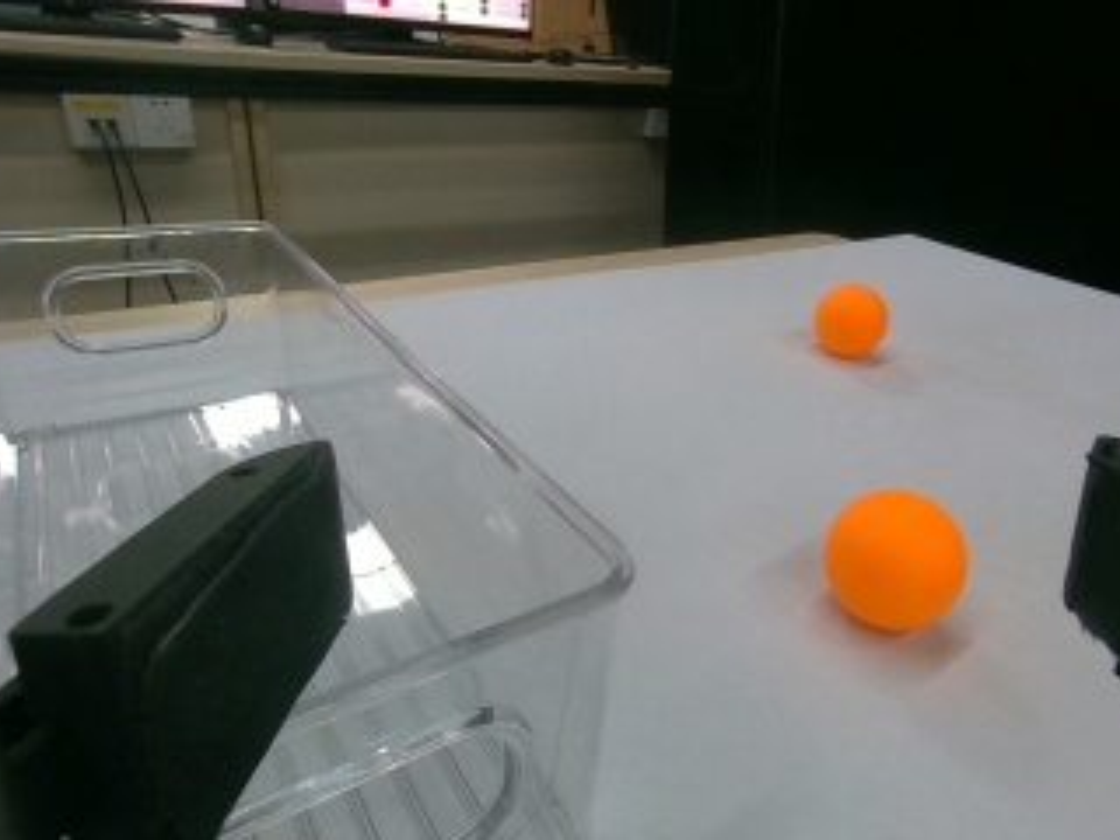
Determine whether the orange ball at [894, 540] is narrower than 5cm.
Yep

What's the distance from my viewpoint to the orange ball at [894, 540] in centimetres?
20.7cm

